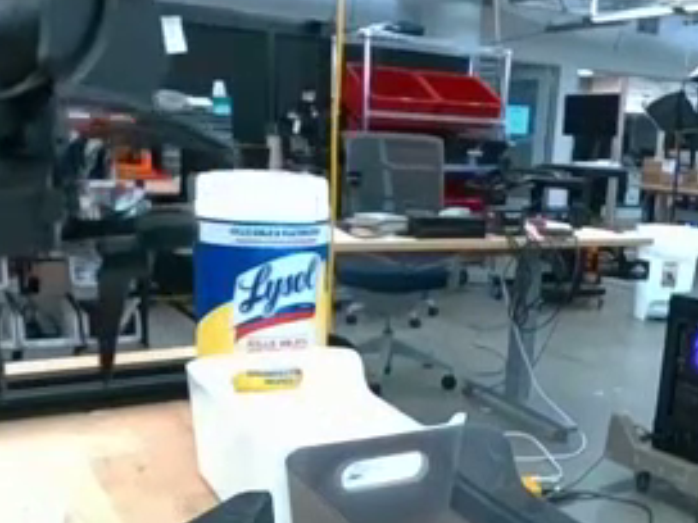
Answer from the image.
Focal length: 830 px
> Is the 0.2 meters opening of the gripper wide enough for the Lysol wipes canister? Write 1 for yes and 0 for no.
1
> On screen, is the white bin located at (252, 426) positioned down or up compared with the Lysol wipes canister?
down
